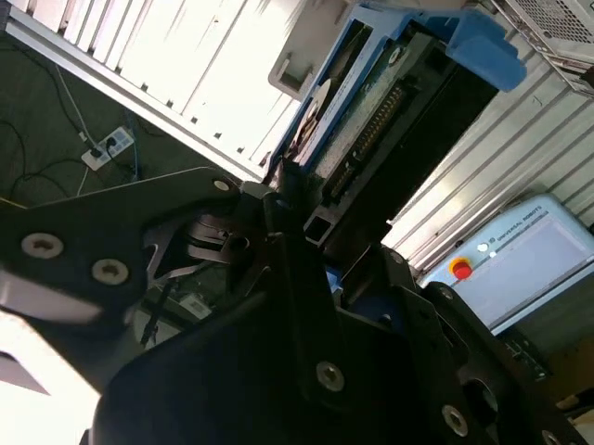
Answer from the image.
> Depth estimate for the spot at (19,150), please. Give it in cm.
The depth is 144.6cm.
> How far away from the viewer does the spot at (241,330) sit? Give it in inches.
3.0in, roughly.
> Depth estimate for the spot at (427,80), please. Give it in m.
Approximately 0.104m.
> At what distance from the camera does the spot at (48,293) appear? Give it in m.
Around 0.063m.
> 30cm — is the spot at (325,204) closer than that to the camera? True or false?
True.
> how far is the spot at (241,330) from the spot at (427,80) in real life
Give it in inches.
I'd say 3.3in.
